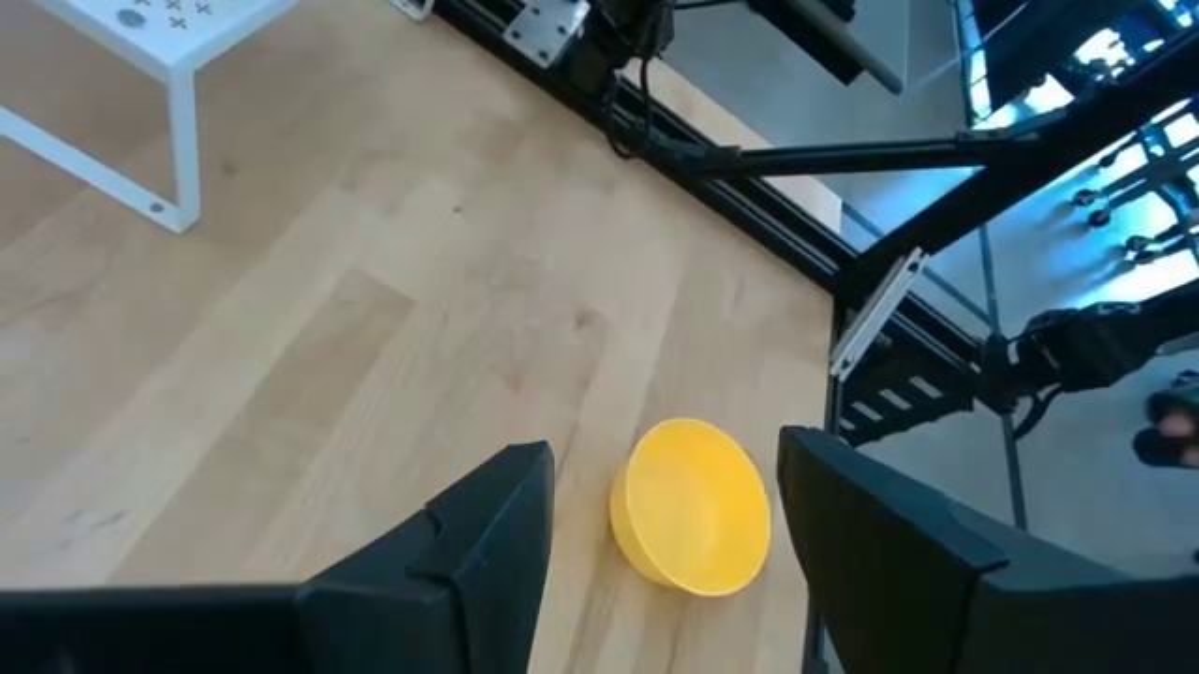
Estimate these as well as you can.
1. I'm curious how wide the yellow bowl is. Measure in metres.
0.112
